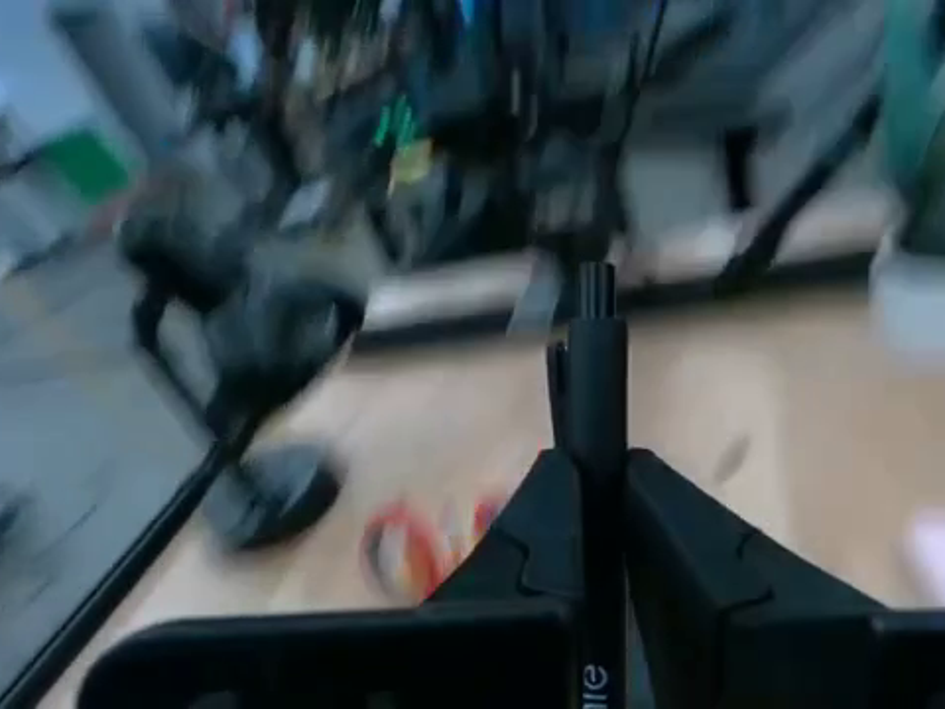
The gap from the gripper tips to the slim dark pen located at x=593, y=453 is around 1 centimeter.
